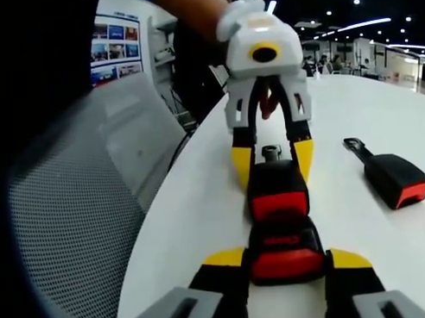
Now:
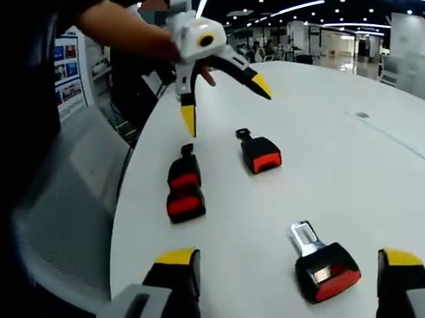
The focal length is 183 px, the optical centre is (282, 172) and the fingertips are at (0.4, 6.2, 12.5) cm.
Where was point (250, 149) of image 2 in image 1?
[387, 170]
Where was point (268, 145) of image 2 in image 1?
[411, 168]
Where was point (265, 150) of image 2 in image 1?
[413, 176]
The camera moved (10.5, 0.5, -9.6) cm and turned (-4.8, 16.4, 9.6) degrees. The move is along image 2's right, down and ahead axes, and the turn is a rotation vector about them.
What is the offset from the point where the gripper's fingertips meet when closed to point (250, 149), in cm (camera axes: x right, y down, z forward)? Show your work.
Same point in image 1: (387, 170)
Lens distortion: too large to triangulate
Estimated depth: about 27.6 cm
Right of the camera = (x - centre x) * depth / focal length = (250 - 282) * 27.6 / 183 = -4.8 cm
Down from the camera = (y - centre y) * depth / focal length = (149 - 172) * 27.6 / 183 = -3.5 cm
Offset = (right, down, depth) - fingertips = (-4.8, -3.5, 27.6) - (0.4, 6.2, 12.5) = (-5.2, -9.7, 15.1) cm
Would the fingertips close on that exact spot? no
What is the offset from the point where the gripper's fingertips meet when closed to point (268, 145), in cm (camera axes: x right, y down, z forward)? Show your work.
Same point in image 1: (411, 168)
Lens distortion: too large to triangulate
Estimated depth: about 28.3 cm
Right of the camera = (x - centre x) * depth / focal length = (268 - 282) * 28.3 / 183 = -2.2 cm
Down from the camera = (y - centre y) * depth / focal length = (145 - 172) * 28.3 / 183 = -4.2 cm
Offset = (right, down, depth) - fingertips = (-2.2, -4.2, 28.3) - (0.4, 6.2, 12.5) = (-2.6, -10.4, 15.8) cm
Would the fingertips close on that exact spot? no
